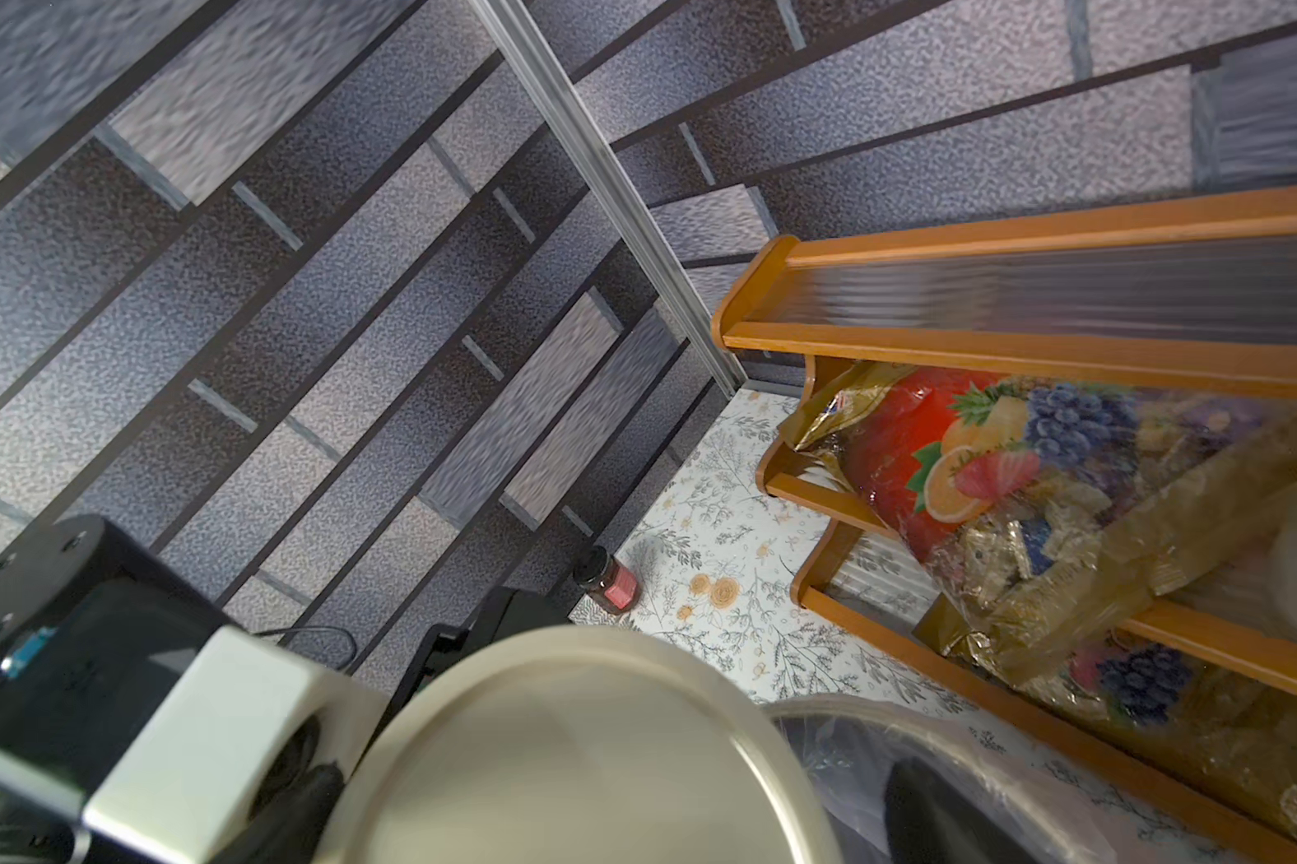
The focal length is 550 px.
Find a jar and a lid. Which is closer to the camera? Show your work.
Jar: pixel (600, 573), depth: about 70.2 cm
Lid: pixel (671, 814), depth: about 9.5 cm
Depths: 9.5 < 70.2
Answer: lid
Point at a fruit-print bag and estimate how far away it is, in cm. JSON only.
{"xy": [1061, 495], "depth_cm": 30.9}
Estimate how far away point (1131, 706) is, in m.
0.363
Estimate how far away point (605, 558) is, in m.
0.712
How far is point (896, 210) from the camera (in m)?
0.512
